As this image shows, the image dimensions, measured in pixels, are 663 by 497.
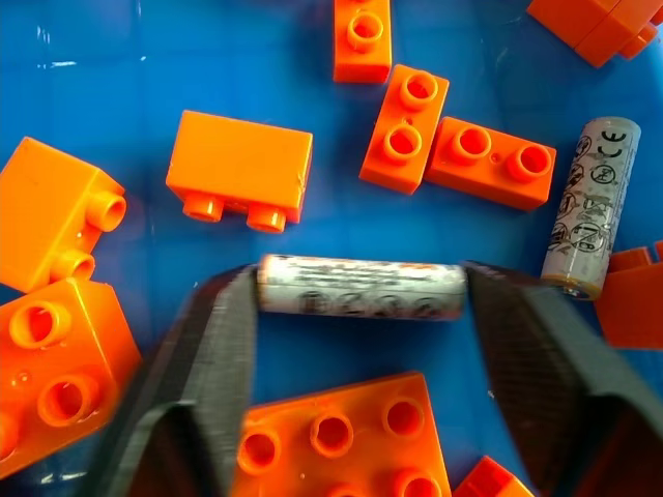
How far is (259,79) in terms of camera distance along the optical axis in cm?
12.1

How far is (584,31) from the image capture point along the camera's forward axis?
0.121 meters

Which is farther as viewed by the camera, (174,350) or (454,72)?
(454,72)

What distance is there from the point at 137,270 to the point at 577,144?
12.8cm

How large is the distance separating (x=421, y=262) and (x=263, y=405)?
0.179 ft

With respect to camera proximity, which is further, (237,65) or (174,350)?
(237,65)

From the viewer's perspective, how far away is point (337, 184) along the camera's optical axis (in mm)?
115

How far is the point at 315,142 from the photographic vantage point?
117 mm

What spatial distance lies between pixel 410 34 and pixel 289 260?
82mm

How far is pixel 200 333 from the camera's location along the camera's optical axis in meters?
0.070

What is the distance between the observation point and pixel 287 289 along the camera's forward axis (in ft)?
0.308

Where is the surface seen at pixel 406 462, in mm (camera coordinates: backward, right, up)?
(-90, 18, -47)

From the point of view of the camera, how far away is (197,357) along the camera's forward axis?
6.5 cm

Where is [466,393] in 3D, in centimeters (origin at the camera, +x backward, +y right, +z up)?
(-10.3, 3.5, -3.7)

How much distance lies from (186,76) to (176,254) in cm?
5.4

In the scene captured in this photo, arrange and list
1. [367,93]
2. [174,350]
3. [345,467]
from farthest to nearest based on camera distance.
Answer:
[367,93], [345,467], [174,350]

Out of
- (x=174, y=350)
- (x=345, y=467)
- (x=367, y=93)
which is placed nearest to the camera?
(x=174, y=350)

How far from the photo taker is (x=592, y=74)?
0.127 metres

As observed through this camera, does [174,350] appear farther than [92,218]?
No

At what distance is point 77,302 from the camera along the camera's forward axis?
8.4 cm

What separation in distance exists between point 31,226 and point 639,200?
160 millimetres

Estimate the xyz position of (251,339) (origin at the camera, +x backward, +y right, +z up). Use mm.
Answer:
(-93, -17, -21)

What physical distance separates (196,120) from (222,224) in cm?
2.7
